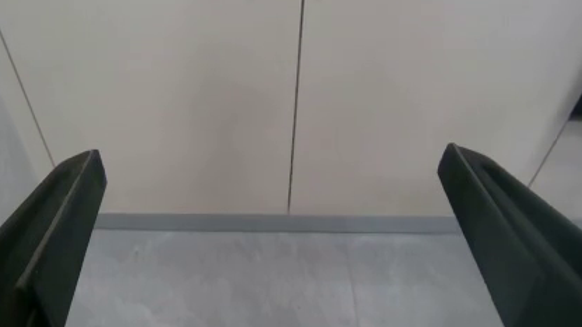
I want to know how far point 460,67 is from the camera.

Approximately 674 millimeters.

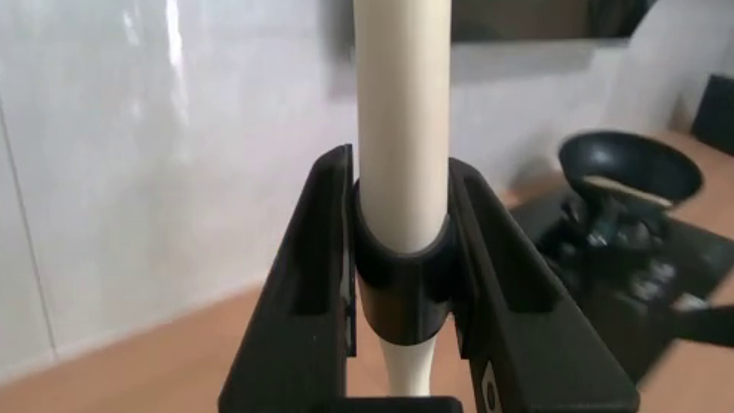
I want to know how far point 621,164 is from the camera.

Approximately 1089 millimeters.

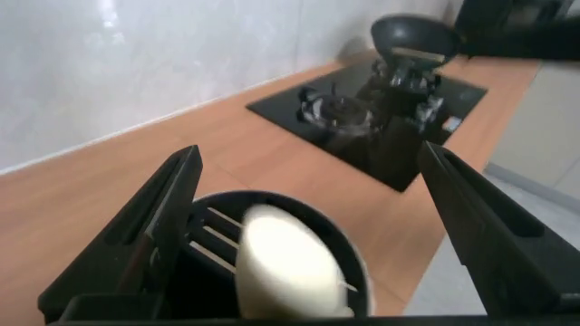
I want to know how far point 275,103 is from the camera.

Approximately 751 millimeters.

